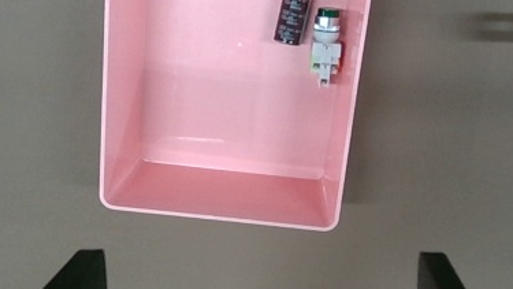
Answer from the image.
How far apart sideways are the gripper tips and the dark block, and in what direction? Right 0.6 cm.
if the hand moves 29 cm straight ahead, does it still fall short of the dark block
(Y/N) Y.
Which vertical way does the arm shift, in its camera's picture, to aim straight at the dark block? Up.
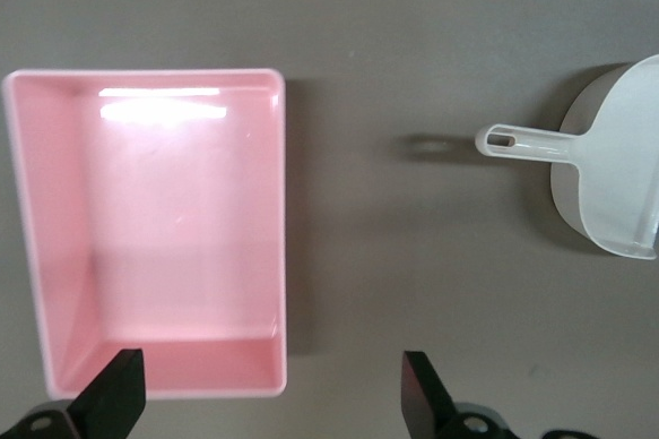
How far apart sideways are the gripper tips and the dustpan handle at column 529, row 145, and in what direction? Right 23.7 cm.
if the hand moves 13 cm straight ahead, does it still fall short of the dustpan handle at column 529, row 145
(Y/N) Y.
Which vertical way does the arm shift, in its camera's picture, to aim straight at the dustpan handle at column 529, row 145? Up.
